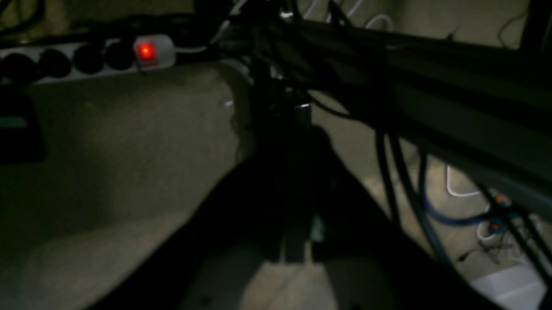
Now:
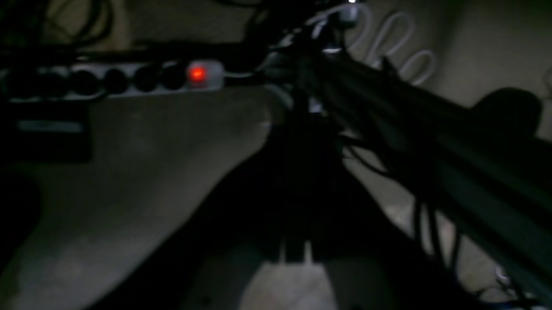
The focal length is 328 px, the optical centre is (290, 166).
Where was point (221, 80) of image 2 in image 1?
[173, 56]
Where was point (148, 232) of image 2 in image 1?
[117, 230]
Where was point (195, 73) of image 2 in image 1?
[143, 50]
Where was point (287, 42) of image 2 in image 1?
[237, 11]
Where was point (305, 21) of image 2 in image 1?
out of view
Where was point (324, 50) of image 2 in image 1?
[278, 15]
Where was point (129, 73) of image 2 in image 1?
[69, 54]
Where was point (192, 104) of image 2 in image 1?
[146, 88]
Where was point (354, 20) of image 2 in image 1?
out of view
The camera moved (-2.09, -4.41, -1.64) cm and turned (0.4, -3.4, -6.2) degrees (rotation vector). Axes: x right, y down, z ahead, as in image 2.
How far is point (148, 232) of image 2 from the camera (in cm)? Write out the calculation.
Match in image 1: (117, 230)
Lens distortion: small
With the camera's turn undone = (117, 230) rotated by (-0.4, 3.4, 6.2) degrees = (135, 213)
Parallax in y = 213 - 232 = -19 px
Pixels from centre = 213 - 166 = 47 px
Depth = (focal length × move down - pixels from centre × move ahead) / parallax = (328 × (-4.41) - 47 × (-1.64)) / (-19) = (-1446.48 - (-77.08)) / (-19) = -1369.4 / (-19) = 72.1 cm
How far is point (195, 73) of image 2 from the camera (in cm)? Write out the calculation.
Match in image 1: (143, 50)
Lens distortion: small
With the camera's turn undone = (143, 50) rotated by (-0.4, 3.4, 6.2) degrees = (179, 41)
Parallax in y = 41 - 73 = -32 px
Pixels from centre = 41 - 166 = -125 px
Depth = (focal length × move down - pixels from centre × move ahead) / parallax = (328 × (-4.41) - (-125) × (-1.64)) / (-32) = (-1446.48 - 205) / (-32) = -1651.48 / (-32) = 51.6 cm
